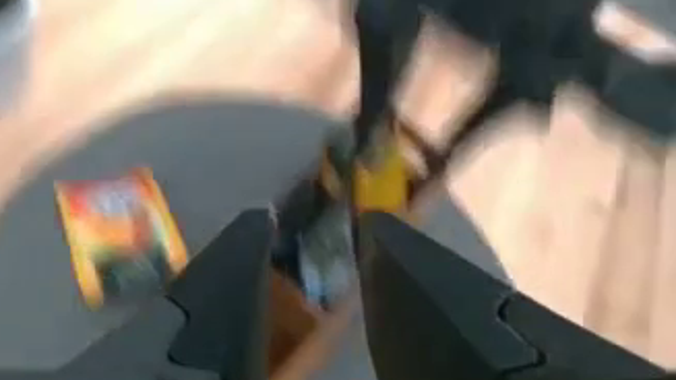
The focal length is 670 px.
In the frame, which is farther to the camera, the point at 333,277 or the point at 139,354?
the point at 333,277

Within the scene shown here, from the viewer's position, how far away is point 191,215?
0.442 metres

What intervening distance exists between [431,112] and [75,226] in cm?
33.1

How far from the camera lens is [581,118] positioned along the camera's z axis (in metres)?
0.688

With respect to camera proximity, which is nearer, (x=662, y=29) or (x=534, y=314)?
(x=534, y=314)

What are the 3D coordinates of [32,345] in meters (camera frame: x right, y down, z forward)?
(-0.167, 0.085, 0.355)

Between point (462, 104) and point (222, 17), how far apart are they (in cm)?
23.3

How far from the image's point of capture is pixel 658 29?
109.95 inches

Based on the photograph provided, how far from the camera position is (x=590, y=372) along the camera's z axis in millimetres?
62

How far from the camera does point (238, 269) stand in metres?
0.082

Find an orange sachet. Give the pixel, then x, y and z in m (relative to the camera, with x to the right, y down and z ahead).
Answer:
(120, 232), at (-0.135, 0.026, 0.406)

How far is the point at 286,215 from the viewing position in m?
0.404

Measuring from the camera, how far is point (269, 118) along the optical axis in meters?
0.519

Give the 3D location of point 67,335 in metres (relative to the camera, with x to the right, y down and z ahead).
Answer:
(-0.152, 0.081, 0.366)

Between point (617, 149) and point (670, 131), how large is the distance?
0.441 metres

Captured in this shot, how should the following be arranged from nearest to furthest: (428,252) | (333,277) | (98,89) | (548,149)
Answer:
(428,252) → (333,277) → (98,89) → (548,149)

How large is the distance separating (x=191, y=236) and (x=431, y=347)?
0.372 meters

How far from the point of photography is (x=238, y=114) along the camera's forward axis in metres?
0.509
